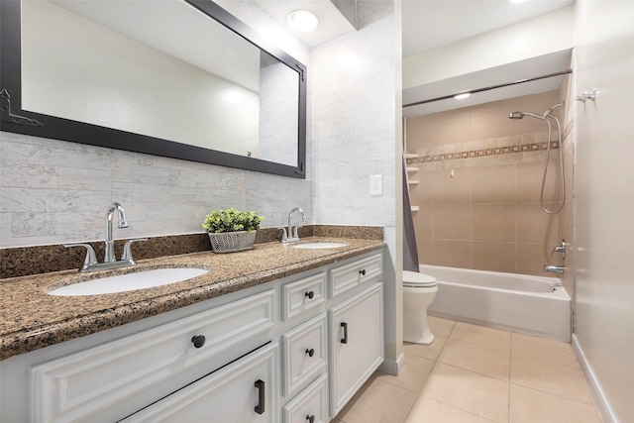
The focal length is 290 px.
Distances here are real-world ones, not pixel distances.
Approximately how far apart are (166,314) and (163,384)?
16 centimetres

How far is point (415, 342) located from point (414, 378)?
0.47 m

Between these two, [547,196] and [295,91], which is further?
[547,196]

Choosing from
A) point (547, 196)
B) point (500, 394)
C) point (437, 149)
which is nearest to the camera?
point (500, 394)

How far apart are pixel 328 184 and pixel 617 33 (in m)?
1.54

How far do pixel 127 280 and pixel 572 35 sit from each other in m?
3.02

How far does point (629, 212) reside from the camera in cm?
111

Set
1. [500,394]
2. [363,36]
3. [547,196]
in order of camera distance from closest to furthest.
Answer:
1. [500,394]
2. [363,36]
3. [547,196]

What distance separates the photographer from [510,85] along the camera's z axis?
2387mm

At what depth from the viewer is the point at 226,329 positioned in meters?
0.76

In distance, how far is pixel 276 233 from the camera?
67.7 inches

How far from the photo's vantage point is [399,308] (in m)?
1.78

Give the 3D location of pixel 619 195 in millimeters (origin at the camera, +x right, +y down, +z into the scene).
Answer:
(1277, -67, 1209)

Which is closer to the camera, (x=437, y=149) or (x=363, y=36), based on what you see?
(x=363, y=36)

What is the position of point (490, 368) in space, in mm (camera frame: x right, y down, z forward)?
(1076, 969, 1774)

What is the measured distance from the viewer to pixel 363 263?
1438 mm

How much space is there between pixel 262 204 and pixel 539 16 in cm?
245

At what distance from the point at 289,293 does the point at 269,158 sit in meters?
0.96

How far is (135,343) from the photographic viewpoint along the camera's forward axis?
0.57 m

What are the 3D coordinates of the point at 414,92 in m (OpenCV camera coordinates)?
(0.95, -1.15, 2.78)

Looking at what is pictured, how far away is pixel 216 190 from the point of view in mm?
1404

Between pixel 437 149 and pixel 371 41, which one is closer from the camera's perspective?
pixel 371 41

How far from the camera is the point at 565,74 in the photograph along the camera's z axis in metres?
2.19
